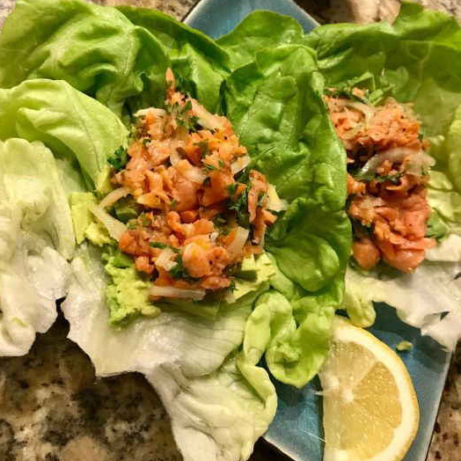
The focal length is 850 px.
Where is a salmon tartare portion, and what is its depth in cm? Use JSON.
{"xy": [189, 200], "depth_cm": 33.2}
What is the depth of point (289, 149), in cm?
36.1
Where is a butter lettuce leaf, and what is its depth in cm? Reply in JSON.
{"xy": [309, 195], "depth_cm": 35.2}
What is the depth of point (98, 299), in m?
0.326
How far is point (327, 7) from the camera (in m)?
0.465
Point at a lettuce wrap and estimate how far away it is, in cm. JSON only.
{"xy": [99, 289], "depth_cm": 32.8}
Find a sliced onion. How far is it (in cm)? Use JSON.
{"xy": [398, 157], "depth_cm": 38.4}
